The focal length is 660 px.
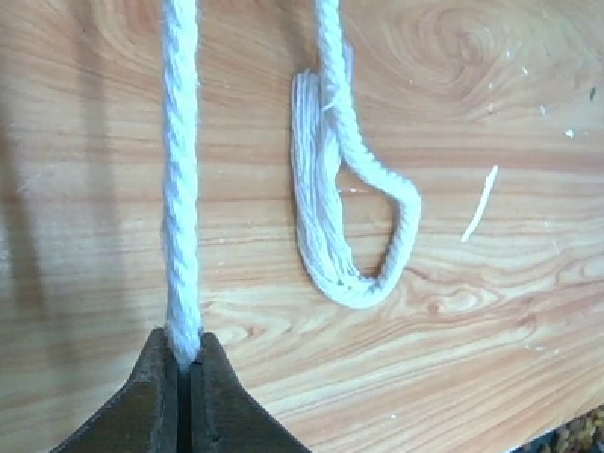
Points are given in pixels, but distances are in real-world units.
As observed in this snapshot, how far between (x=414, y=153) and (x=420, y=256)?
0.117 ft

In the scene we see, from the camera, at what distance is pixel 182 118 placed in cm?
11.2

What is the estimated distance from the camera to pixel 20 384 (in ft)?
0.442

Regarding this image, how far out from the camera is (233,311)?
0.177 metres

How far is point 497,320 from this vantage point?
27.8 centimetres

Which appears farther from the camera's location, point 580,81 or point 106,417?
point 580,81

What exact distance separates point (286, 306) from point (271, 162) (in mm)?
42

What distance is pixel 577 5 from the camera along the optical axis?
298 mm

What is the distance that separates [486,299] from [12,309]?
19.2cm

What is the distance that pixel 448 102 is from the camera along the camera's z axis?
9.43 inches

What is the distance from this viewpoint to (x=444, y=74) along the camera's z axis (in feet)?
0.775

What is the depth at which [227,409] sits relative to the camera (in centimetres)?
9.5

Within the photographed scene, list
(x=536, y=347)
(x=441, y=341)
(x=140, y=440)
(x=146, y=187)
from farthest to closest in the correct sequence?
1. (x=536, y=347)
2. (x=441, y=341)
3. (x=146, y=187)
4. (x=140, y=440)

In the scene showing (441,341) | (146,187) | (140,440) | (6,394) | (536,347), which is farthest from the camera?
(536,347)

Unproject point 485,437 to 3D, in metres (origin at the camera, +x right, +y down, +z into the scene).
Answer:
(0.074, 0.088, 0.281)

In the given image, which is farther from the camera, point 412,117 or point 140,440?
point 412,117

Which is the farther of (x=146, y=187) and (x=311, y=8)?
(x=311, y=8)

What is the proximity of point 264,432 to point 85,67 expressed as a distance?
0.303 ft

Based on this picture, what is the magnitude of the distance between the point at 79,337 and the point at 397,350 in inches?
4.83

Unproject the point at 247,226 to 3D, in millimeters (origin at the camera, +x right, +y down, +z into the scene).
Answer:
(-15, 0, 178)

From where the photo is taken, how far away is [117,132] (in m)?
0.148

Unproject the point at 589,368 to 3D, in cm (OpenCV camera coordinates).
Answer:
(14.0, 7.1, 34.6)

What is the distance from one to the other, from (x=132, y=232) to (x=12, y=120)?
3.8cm
